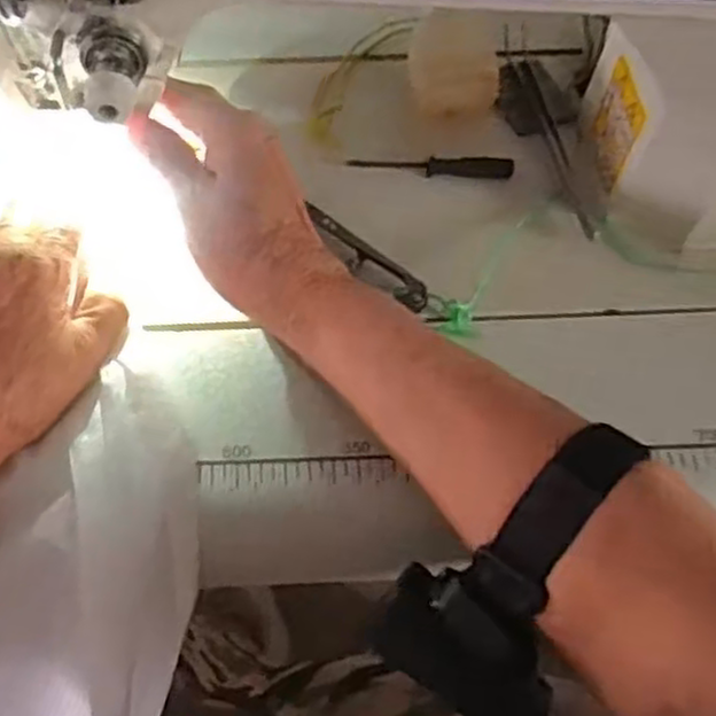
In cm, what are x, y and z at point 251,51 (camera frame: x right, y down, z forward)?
(-5.9, -17.1, 46.3)

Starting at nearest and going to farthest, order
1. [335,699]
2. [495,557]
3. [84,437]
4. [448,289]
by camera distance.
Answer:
[495,557]
[84,437]
[448,289]
[335,699]

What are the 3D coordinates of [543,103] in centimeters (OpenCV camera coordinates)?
(9.5, -13.2, 44.7)

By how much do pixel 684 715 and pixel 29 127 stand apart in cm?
40.0

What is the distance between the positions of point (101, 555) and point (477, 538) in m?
0.136

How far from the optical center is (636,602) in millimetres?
269

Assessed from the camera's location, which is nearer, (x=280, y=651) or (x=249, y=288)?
(x=249, y=288)

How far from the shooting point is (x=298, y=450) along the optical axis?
352mm

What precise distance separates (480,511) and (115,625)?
5.41 inches

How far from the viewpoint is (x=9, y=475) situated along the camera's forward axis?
12.64 inches

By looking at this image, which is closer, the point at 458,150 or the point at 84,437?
the point at 84,437

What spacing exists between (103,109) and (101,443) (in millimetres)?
128

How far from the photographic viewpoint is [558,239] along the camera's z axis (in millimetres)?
412

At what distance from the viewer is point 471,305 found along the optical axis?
38.1cm

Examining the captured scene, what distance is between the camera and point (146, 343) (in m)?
0.362

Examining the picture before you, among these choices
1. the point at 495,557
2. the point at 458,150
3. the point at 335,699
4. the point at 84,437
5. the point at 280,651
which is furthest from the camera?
the point at 280,651

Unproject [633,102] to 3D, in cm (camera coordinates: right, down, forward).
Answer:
(12.2, -11.4, 38.8)

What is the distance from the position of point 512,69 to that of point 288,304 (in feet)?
0.701

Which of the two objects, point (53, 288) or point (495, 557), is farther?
point (53, 288)

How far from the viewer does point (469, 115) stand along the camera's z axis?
1.457ft

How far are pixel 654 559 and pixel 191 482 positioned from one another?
0.172 metres

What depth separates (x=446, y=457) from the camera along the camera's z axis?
31.1 cm

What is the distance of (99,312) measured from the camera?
0.352m
